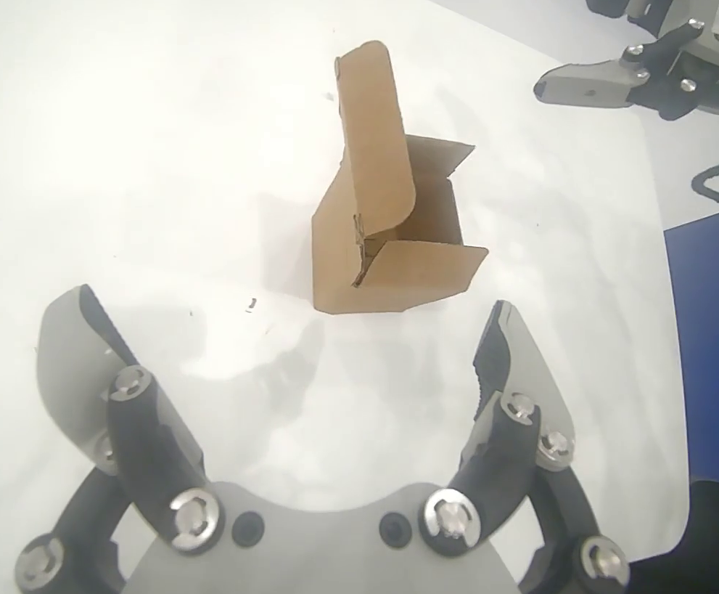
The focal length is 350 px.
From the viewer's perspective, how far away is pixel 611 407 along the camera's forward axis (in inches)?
14.87

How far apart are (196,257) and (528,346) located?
22.2 centimetres

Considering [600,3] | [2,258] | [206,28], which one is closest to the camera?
[2,258]

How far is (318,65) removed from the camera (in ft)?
1.041

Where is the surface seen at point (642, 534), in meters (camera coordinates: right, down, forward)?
(0.295, 0.246, 0.364)

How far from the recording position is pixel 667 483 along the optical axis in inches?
15.45

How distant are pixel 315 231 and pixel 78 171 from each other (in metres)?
0.176

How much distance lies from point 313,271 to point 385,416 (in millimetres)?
128

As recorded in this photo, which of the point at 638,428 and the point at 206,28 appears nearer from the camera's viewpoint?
the point at 206,28

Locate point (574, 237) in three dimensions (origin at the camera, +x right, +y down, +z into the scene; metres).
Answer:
(0.243, -0.067, 0.407)

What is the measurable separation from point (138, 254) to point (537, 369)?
246mm

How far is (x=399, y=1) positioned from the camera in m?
0.377

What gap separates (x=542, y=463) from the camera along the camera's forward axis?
81mm

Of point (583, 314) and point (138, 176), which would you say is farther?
point (583, 314)

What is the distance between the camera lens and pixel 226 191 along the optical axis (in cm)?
26.1

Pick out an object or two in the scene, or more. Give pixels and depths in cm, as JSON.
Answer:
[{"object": "carton", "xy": [387, 225], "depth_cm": 11.8}]

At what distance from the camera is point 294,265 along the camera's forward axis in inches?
10.72

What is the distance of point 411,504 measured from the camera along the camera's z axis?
6.2 centimetres
